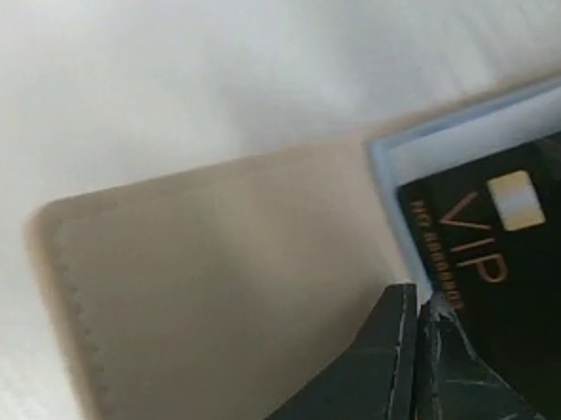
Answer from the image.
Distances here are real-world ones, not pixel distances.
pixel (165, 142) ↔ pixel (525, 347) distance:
9 centimeters.
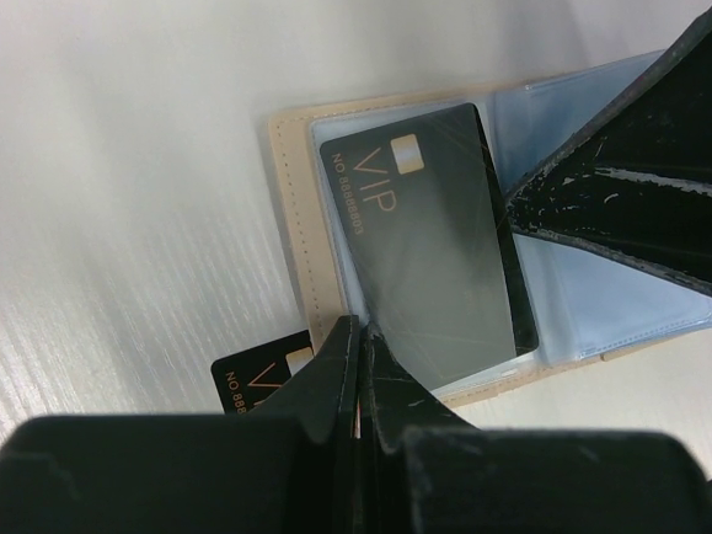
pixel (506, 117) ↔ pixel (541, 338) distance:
8 centimeters.
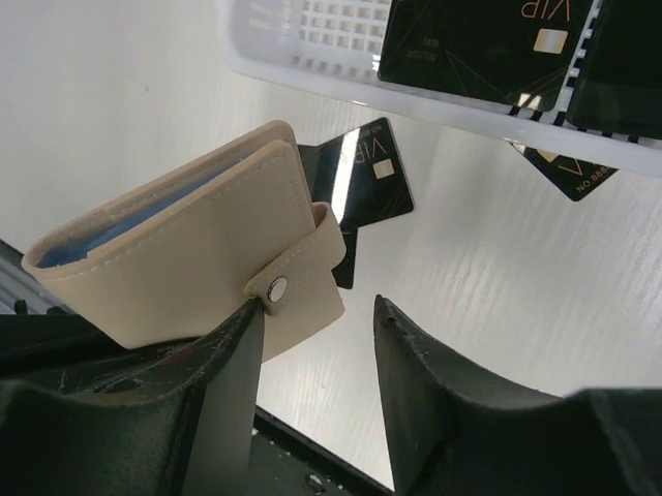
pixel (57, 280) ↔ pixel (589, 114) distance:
20 centimeters.
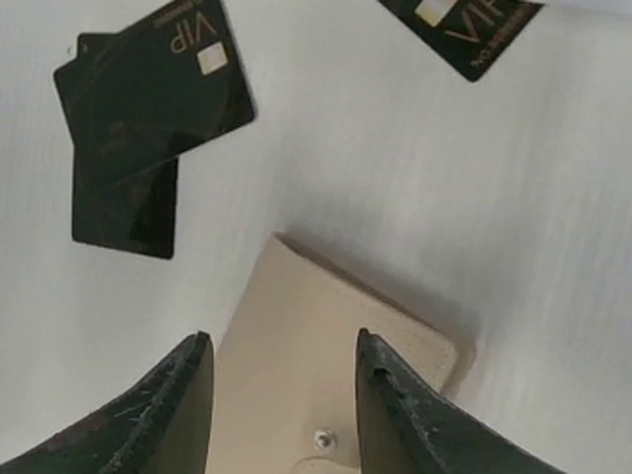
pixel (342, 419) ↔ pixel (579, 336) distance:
8 centimeters.
